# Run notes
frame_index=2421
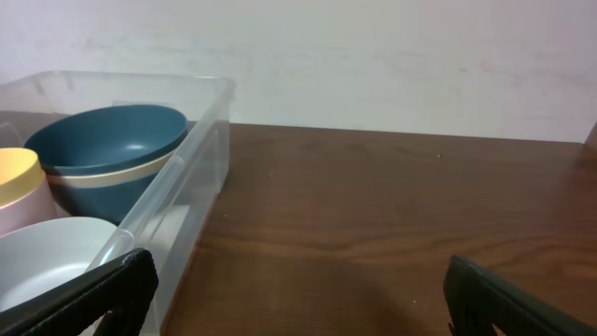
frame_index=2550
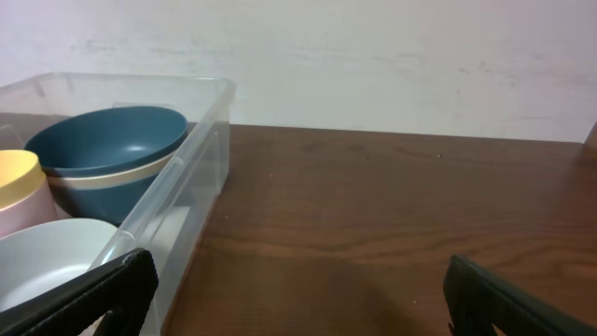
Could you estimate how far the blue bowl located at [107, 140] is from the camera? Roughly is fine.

The camera is 0.39 m from the blue bowl located at [107, 140].

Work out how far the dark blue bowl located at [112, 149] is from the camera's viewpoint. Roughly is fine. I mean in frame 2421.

0.40 m or so.

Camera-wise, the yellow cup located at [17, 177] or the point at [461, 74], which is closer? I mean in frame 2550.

The yellow cup located at [17, 177] is nearer.

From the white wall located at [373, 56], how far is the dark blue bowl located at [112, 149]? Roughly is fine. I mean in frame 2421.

Looks like 0.45 m.

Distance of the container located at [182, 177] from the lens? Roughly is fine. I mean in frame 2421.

0.23 m.

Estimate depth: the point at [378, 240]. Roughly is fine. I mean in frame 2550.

Somewhere near 0.35 m.

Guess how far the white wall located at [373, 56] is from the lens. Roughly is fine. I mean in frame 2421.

About 0.55 m.

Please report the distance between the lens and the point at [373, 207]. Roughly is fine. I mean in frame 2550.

The camera is 0.40 m from the point at [373, 207].

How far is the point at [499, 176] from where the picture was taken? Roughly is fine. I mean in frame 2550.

Maybe 0.48 m.

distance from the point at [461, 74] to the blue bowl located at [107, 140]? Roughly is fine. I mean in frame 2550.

Roughly 0.59 m in a straight line.

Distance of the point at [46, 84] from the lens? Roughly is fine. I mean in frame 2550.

Around 0.39 m.

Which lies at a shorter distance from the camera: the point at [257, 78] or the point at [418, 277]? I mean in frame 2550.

The point at [418, 277] is nearer.

